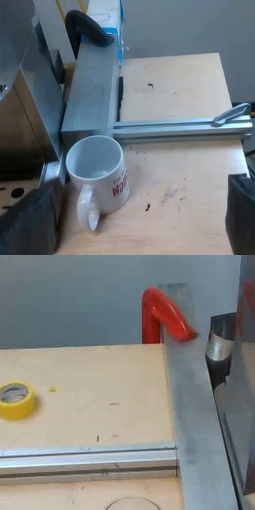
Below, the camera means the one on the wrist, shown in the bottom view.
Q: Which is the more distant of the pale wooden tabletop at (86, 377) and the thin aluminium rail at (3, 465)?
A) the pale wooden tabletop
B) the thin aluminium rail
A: A) the pale wooden tabletop
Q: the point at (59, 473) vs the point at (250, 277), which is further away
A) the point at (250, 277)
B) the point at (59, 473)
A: B) the point at (59, 473)
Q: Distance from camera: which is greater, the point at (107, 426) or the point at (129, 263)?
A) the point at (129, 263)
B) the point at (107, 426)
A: A) the point at (129, 263)
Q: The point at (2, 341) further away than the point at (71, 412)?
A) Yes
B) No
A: A) Yes
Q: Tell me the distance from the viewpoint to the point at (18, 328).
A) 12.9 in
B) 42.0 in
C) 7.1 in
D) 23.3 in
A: B) 42.0 in
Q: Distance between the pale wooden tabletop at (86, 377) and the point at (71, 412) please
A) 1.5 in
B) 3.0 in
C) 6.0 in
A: B) 3.0 in
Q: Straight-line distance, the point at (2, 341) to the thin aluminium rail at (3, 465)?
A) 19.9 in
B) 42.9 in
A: A) 19.9 in
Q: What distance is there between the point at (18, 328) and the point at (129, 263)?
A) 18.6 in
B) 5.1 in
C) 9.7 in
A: C) 9.7 in
